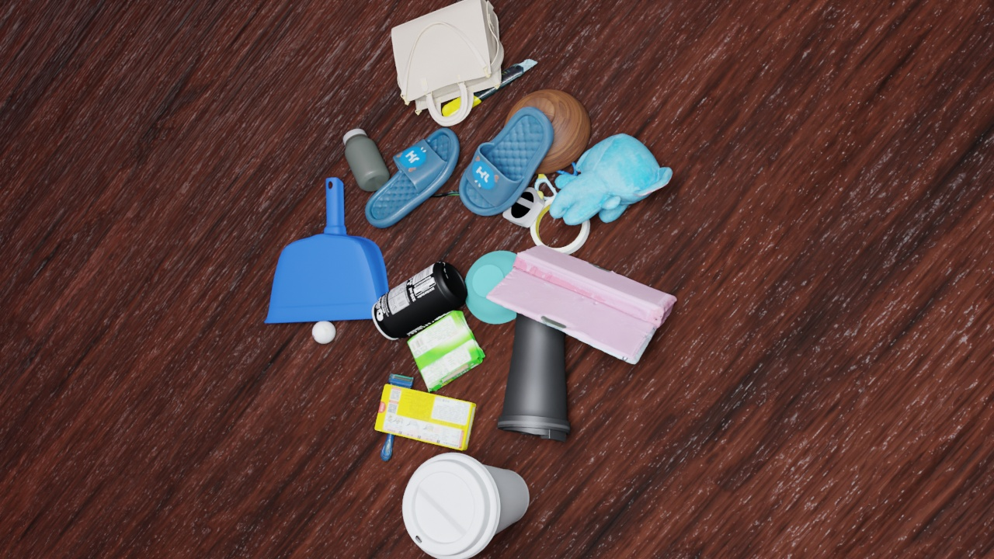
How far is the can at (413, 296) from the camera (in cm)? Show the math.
Edge pixels: (374, 325), (461, 276)
Real span parallel to the image plane: about 16.2 cm
Apparent span = sqrt((461 - 374)^2 + (325 - 276)^2) = 100 px
Focal length: about 710 px
Depth = focal length * real span / apparent span = 710 * 16.2 / 100 = 115.0 cm
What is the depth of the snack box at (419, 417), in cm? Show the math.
Edge pixels: (378, 407), (471, 428)
Real span parallel to the image plane: about 15.2 cm
Apparent span = sqrt((471 - 378)^2 + (428 - 407)^2) = 95 px
Depth = focal length * real span / apparent span = 710 * 15.2 / 95 = 113.6 cm
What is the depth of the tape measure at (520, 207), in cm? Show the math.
Edge pixels: (540, 192), (511, 222)
Real span parallel to the image plane: about 6.7 cm
Apparent span = sqrt((540 - 511)^2 + (222 - 192)^2) = 42 px
Depth = focal length * real span / apparent span = 710 * 6.7 / 42 = 113.3 cm
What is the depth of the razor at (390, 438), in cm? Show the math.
Edge pixels: (407, 375), (382, 460)
Real span parallel to the image plane: about 14.5 cm
Apparent span = sqrt((407 - 382)^2 + (460 - 375)^2) = 89 px
Depth = focal length * real span / apparent span = 710 * 14.5 / 89 = 115.7 cm
